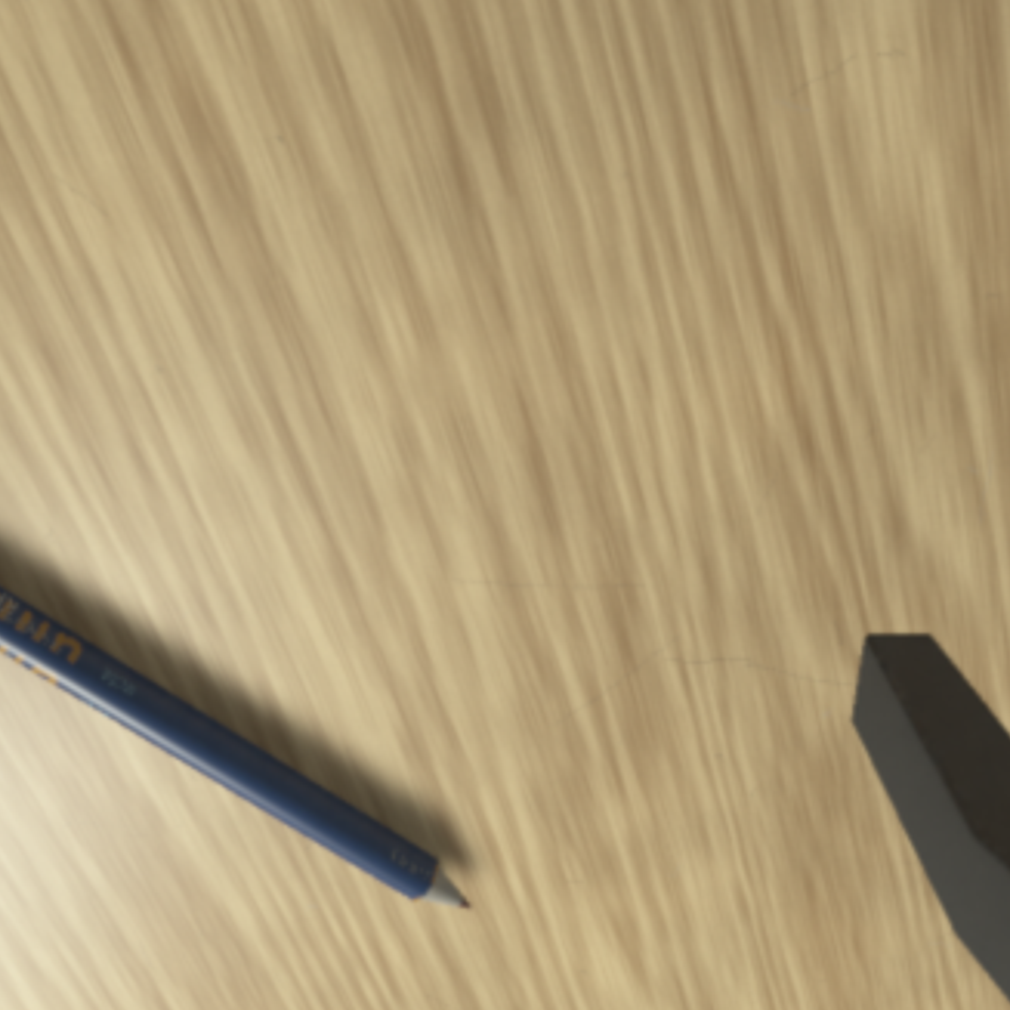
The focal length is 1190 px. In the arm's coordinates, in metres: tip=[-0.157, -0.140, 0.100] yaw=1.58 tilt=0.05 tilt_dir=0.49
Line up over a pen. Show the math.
Pen: pixel (146, 708)
Spot straight below the gripper: (383, 269)
Offset right in the picture ~ -0.046 m
Offset up in the picture ~ -0.084 m
Picture right, in the arm's axes = (cos(yaw), sin(yaw)) = (cos(1.58), sin(1.58)) = (-0.009, 1.000)
Picture up, in the arm's axes = (-sin(yaw), cos(yaw)) = (-1.000, -0.009)
Move = offset right * picture right + offset up * picture up = -0.046 * (-0.009, 1.000) + (-0.084) * (-1.000, -0.009) = (0.084, -0.045) m
Goal = tip + move = (-0.157, -0.140) + (0.084, -0.045) = (-0.073, -0.185) m
Distance to move = sqrt(0.084**2 + (-0.045)**2) = 0.095 m
Lined up before moving (within 0.02 m)? 0.095 >= 0.02, so no
